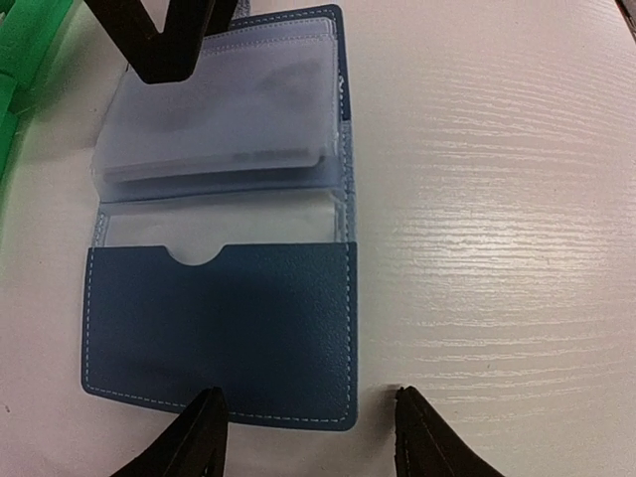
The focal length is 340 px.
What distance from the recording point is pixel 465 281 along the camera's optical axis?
0.099 m

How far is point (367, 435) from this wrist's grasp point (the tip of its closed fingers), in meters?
0.023

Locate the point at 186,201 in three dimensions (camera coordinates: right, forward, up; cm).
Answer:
(-4.2, 11.2, 1.1)

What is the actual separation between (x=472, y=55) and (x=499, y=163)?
48mm

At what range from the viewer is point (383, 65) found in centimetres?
11.7

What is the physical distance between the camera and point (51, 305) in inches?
4.91

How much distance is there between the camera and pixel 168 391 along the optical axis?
101mm

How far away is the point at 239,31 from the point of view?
0.120 metres

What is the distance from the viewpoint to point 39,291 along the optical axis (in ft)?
0.419

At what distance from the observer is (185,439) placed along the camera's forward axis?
0.209 feet

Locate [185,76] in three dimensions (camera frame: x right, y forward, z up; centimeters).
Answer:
(-3.5, 8.5, 4.4)

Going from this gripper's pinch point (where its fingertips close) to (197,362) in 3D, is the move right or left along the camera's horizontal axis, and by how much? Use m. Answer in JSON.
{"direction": "left", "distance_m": 0.036}

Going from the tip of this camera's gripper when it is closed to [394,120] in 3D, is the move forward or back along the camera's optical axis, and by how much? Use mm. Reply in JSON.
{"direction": "forward", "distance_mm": 20}

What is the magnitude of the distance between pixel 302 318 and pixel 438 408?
0.054 m

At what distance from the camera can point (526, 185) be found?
10.1 centimetres

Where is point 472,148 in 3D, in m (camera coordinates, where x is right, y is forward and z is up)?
(0.057, 0.106, 0.029)

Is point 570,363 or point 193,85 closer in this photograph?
point 570,363

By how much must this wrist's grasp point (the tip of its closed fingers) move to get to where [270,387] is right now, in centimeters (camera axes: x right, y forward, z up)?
(-1.1, 0.5, 0.5)

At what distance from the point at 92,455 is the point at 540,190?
0.214m

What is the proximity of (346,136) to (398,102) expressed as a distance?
2.4 centimetres

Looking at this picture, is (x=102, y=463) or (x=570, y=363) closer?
(x=570, y=363)

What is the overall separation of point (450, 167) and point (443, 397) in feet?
0.248

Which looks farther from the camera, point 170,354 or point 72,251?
point 72,251

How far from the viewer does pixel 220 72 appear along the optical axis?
115 mm

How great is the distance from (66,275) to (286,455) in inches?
4.72
